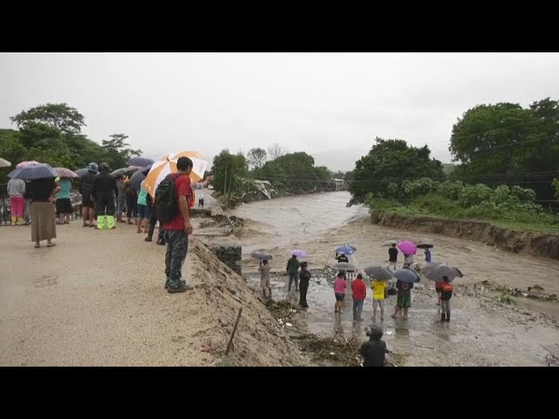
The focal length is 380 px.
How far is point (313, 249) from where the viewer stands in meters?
21.7

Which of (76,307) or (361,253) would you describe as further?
(361,253)

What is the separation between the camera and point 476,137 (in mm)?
39531

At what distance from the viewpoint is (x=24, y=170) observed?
7.74 m

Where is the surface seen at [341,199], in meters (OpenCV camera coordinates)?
(12.37, -2.02, 76.25)

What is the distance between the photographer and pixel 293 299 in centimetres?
1145

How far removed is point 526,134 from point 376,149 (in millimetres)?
13515

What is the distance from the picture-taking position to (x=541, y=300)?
40.2ft

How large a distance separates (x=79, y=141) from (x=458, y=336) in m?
40.3

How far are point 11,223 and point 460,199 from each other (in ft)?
94.1

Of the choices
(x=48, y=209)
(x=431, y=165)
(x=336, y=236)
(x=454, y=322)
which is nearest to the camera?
(x=48, y=209)

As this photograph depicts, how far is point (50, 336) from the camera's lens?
4199mm

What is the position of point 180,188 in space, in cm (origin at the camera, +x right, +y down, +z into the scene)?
(-134, -28, 511)

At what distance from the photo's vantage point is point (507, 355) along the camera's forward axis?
795 cm

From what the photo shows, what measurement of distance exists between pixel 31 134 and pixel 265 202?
3772cm

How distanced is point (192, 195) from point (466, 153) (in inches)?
1623

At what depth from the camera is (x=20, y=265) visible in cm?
679

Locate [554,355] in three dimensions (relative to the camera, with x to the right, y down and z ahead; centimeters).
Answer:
(571, 304, 789)

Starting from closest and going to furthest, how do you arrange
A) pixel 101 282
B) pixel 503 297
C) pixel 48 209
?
pixel 101 282, pixel 48 209, pixel 503 297

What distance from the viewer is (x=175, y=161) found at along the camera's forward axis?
784cm

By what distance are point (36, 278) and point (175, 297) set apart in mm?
2541

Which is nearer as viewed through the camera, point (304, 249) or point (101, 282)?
point (101, 282)

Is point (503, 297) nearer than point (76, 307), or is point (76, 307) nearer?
point (76, 307)
